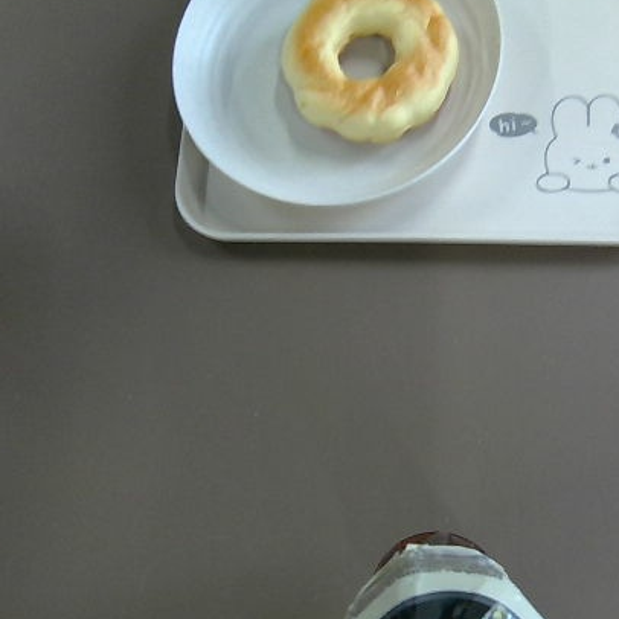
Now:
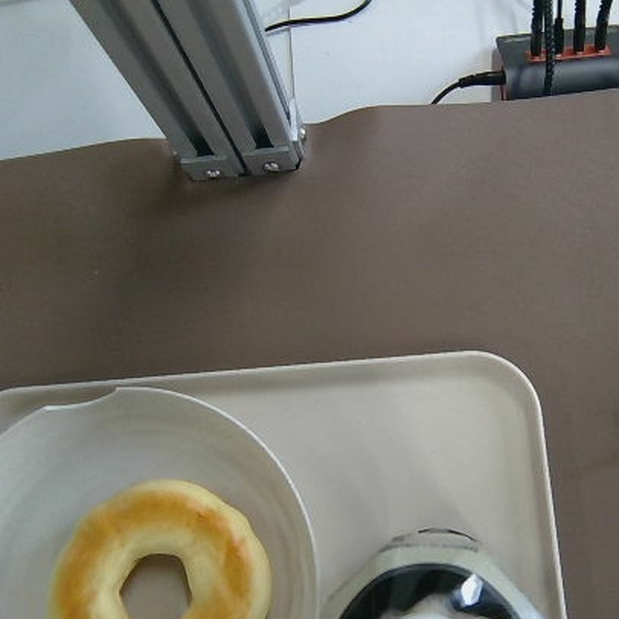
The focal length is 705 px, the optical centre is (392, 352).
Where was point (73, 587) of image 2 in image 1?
[307, 38]
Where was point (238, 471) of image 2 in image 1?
out of view
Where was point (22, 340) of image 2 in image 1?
out of view
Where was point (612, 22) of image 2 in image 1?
out of view
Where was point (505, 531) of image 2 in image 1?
out of view
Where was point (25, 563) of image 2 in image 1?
[256, 50]
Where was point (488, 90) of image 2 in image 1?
out of view
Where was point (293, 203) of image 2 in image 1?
out of view
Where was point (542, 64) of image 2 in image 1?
out of view
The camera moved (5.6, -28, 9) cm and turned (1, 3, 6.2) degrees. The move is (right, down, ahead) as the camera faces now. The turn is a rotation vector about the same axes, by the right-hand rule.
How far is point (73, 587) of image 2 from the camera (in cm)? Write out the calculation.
In image 1: (307, 38)
Lens distortion: small
With the camera's turn undone = (307, 38) rotated by (-1, -3, -6.2) degrees = (237, 63)
Parallax in y = 63 - 587 = -524 px
Pixels from centre = 63 - 352 = -289 px
Depth = (focal length × move down - pixels from centre × move ahead) / parallax = (705 × (-28) - (-289) × 9) / (-524) = (-19740 - (-2601)) / (-524) = -17139 / (-524) = 32.7 cm
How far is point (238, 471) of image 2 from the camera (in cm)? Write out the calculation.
In image 1: out of view, so can't triangulate
Estimated depth ≈ 35.1 cm
